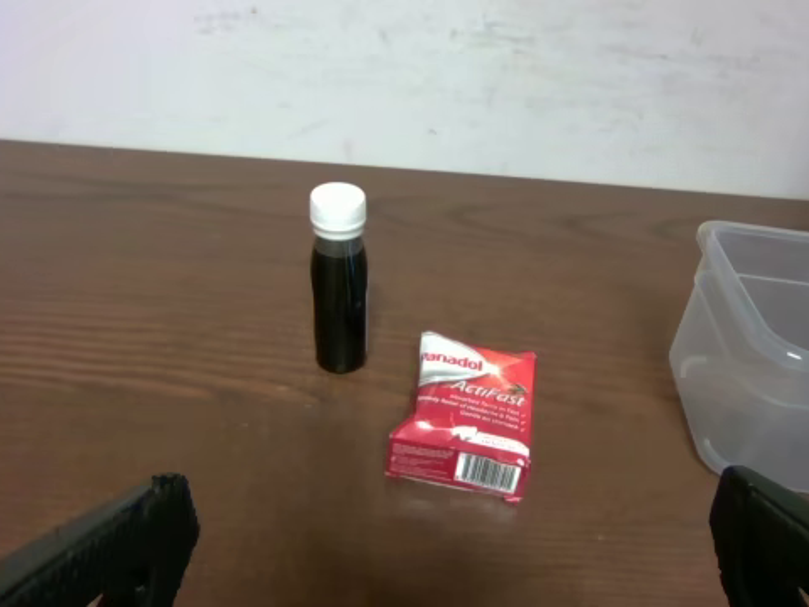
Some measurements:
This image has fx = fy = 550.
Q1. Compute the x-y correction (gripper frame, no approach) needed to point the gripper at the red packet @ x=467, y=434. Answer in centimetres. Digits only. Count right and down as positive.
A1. [+1.4, +10.2]

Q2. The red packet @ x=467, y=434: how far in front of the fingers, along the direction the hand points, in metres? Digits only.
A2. 0.142

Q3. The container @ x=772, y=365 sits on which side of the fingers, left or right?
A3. right

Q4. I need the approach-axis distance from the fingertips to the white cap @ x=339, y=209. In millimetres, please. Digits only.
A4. 209

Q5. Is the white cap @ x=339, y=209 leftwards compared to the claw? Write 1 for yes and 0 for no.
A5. 1

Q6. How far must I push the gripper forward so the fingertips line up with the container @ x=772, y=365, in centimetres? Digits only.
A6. 13.7

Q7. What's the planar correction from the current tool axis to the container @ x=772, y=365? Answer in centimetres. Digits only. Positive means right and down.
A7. [+15.0, +6.0]

